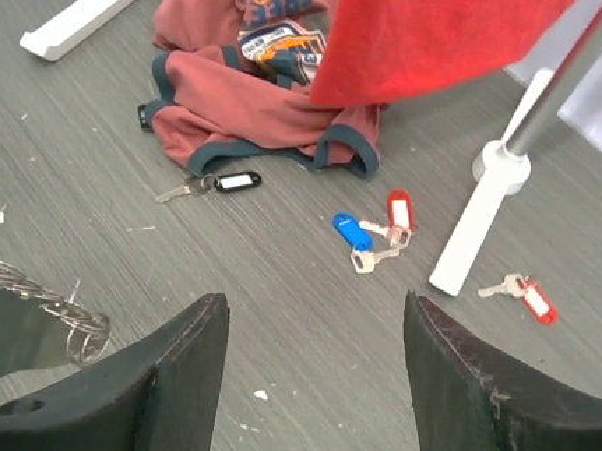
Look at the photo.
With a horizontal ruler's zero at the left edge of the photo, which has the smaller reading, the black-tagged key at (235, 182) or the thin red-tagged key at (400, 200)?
The black-tagged key
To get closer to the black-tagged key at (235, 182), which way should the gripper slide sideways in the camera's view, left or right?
Left
